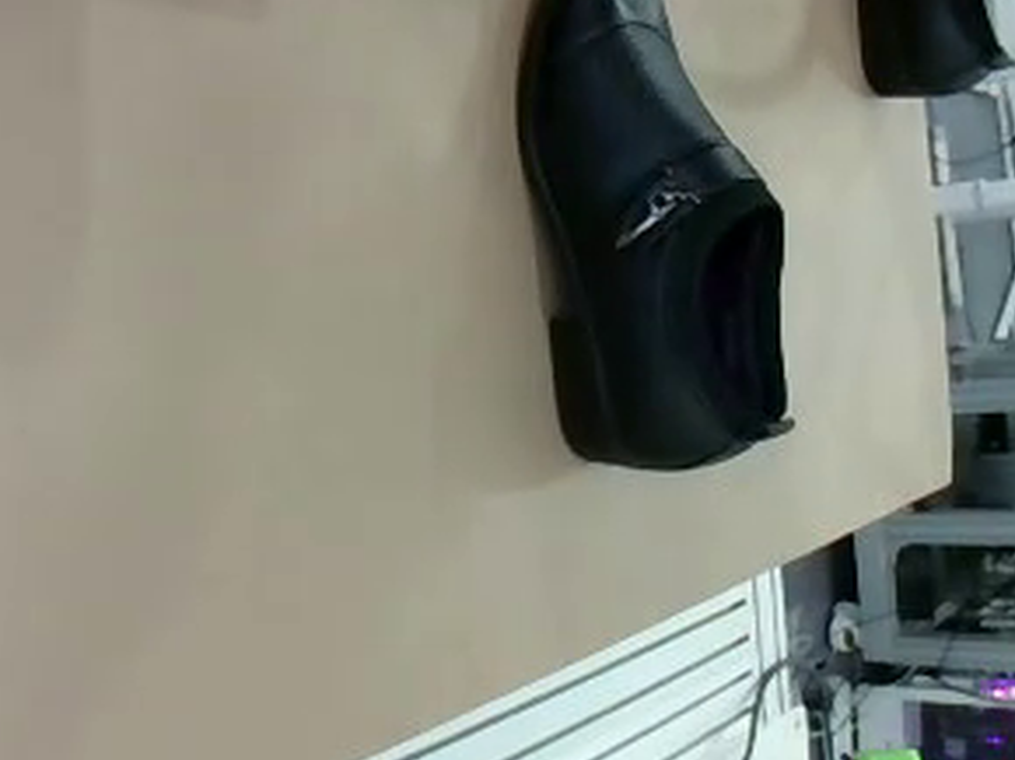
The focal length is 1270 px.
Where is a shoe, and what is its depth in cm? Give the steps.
Location: (666, 232)
Opposite edges: (536, 207), (757, 175)
Apparent span = sqrt((757 - 536)^2 + (207 - 175)^2) = 223 px
True span ≈ 10.4 cm
Depth = focal length * true span / apparent span = 1270 * 10.4 / 223 = 59.2 cm
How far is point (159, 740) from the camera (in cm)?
43.1
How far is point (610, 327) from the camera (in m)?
0.572
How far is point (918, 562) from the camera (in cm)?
299.8
